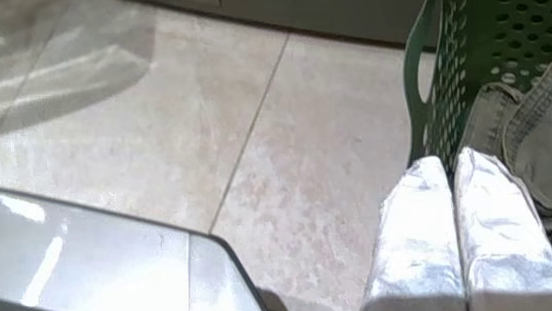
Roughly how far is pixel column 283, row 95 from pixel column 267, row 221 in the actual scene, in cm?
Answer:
Between pixel column 283, row 95 and pixel column 267, row 221, the distance is 18.9 centimetres.
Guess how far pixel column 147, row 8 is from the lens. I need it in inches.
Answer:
Along the camera's viewing axis, pixel column 147, row 8 is 41.3 inches out.
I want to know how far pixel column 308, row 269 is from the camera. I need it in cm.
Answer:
The distance from the camera to pixel column 308, row 269 is 81.2 centimetres.
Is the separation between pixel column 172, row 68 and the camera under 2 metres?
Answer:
Yes.
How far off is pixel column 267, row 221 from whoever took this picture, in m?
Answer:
Measured from the camera, pixel column 267, row 221 is 0.852 metres away.
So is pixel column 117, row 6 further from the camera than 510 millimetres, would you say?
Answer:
Yes.
